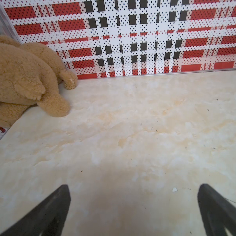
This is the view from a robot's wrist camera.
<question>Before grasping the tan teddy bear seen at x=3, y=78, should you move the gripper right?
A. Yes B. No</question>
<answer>B.</answer>
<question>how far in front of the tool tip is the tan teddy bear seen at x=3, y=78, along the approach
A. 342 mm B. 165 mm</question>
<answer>B.</answer>
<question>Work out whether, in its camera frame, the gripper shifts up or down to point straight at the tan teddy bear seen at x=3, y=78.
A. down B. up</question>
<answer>B.</answer>
